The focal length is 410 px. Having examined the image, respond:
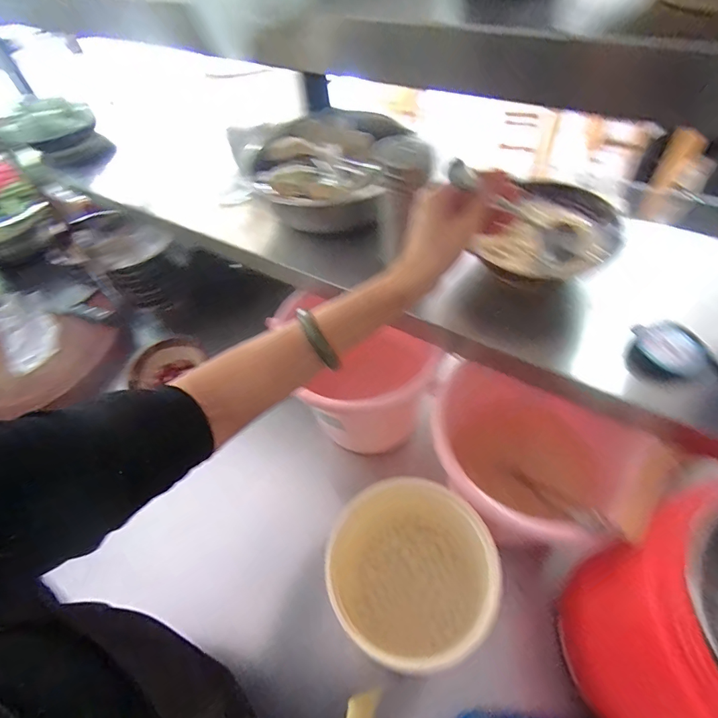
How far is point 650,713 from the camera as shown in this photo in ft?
1.24

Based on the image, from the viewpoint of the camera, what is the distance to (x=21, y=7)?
481 millimetres

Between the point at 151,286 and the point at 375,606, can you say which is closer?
the point at 375,606

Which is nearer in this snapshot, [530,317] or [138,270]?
[530,317]

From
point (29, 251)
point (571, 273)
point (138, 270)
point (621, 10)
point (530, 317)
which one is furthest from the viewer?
point (29, 251)

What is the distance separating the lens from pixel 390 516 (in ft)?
2.02

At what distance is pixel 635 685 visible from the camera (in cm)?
39.9

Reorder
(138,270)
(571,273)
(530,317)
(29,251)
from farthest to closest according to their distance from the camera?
(29,251), (138,270), (530,317), (571,273)

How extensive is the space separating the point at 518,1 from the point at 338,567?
2.103ft

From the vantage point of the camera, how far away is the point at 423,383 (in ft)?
1.75

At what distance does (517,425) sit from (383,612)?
1.031 ft

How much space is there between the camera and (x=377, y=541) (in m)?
0.60

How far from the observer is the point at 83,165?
0.89 metres

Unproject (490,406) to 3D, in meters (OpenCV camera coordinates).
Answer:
(0.194, 0.070, 0.605)

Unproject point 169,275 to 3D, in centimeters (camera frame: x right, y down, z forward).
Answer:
(-40.7, -17.9, 88.1)

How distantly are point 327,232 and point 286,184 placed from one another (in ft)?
0.28

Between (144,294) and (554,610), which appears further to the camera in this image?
(144,294)

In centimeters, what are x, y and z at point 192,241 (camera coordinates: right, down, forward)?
(-33.1, -23.3, 81.7)

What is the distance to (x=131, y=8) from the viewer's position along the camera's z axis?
40.1 centimetres

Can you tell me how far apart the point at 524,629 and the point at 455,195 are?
0.57m

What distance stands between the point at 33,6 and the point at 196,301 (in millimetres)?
566

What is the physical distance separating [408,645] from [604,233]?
556 mm

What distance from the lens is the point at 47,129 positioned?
81.0cm
